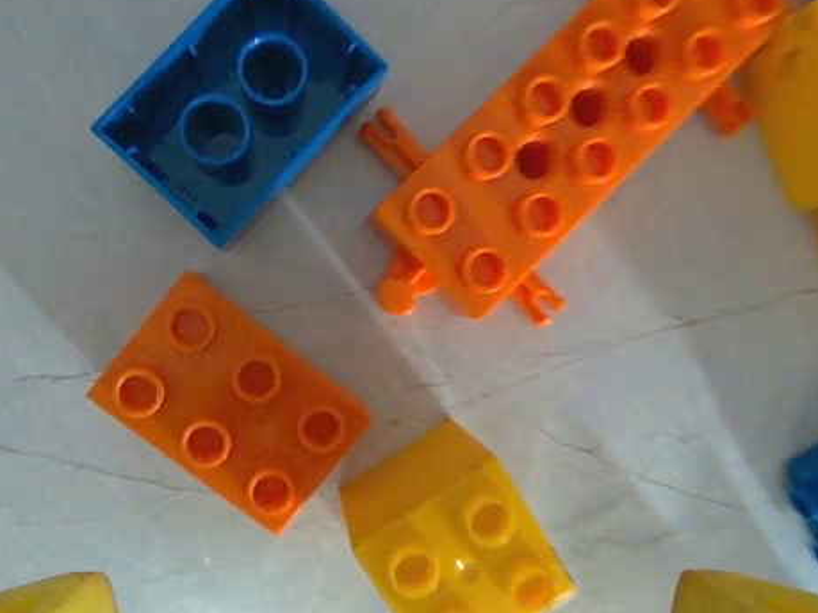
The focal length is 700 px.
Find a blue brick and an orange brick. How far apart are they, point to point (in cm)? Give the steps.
Blue brick: pixel (268, 72), depth ≈ 13.8 cm
Orange brick: pixel (202, 384), depth ≈ 13.7 cm
Offset in the image plane ≈ 6.3 cm
Depth offset = 13.8 - 13.7 = 0.1 cm
Total distance = sqrt(offset in the image plane^2 + depth offset^2) = sqrt(6.3^2 + 0.1^2) = 6.3 cm
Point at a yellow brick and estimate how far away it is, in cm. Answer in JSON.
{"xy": [446, 539], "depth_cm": 12.7}
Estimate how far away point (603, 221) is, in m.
0.166
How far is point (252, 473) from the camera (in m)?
0.141
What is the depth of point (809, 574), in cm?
18.2
